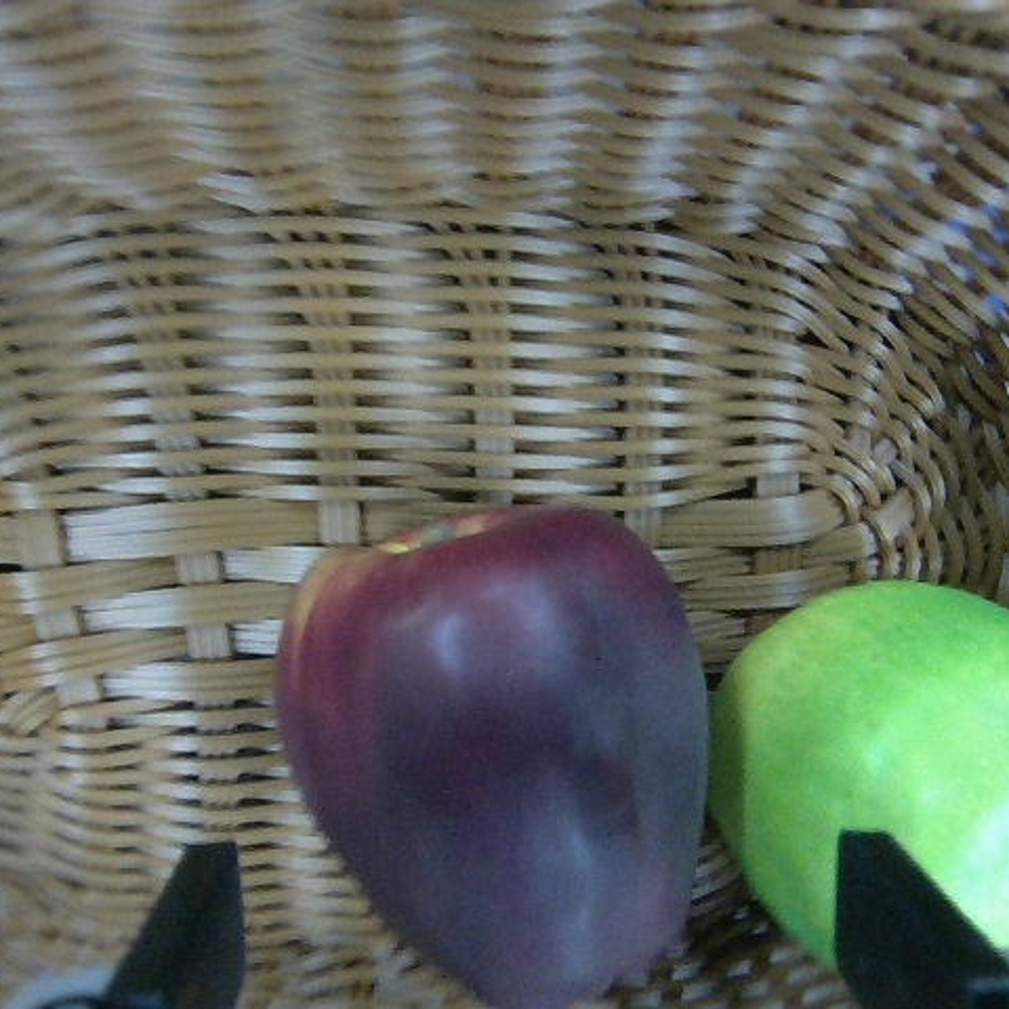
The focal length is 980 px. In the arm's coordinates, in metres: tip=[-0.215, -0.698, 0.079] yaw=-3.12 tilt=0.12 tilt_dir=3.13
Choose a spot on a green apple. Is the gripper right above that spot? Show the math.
Green apple: at (911, 709)
Spot straight below the gripper: (533, 859)
Error right in the image ≈ 0.071 m
Error up in the image ≈ 0.017 m
Image right, in the arm's axes = (cos(yaw), sin(yaw)) = (cos(-3.12), sin(-3.12)) = (-1.000, -0.022)
Image up, in the arm's axes = (-sin(yaw), cos(yaw)) = (0.022, -1.000)
Move = error right × image right + error up × image up = 0.071 × (-1.000, -0.022) + 0.017 × (0.022, -1.000) = (-0.071, -0.019) m
Target = tip + move = (-0.215, -0.698) + (-0.071, -0.019) = (-0.286, -0.717) m
Distance to move = √((-0.071)² + (-0.019)²) = 0.073 m
Lined up (within 0.02 m)? 0.073 ≥ 0.02, so no
